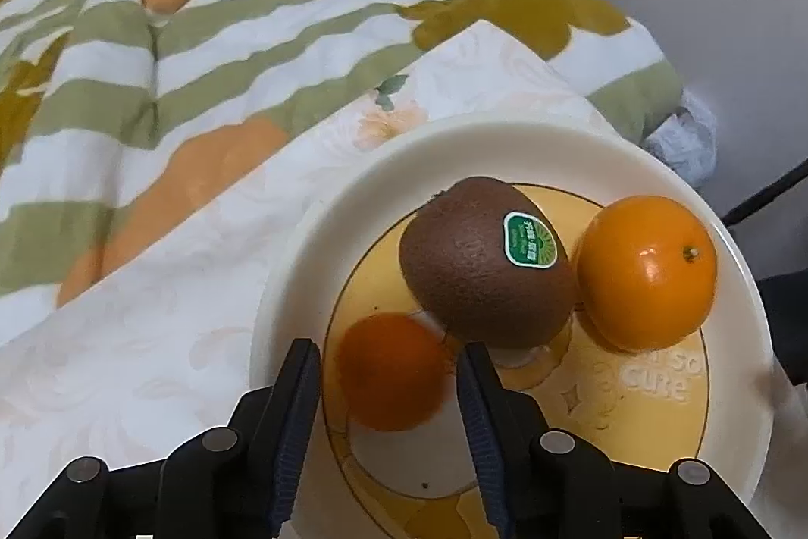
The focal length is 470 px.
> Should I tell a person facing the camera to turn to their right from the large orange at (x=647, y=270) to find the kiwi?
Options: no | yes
yes
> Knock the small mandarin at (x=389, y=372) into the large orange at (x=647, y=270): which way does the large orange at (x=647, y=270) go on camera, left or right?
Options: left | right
right
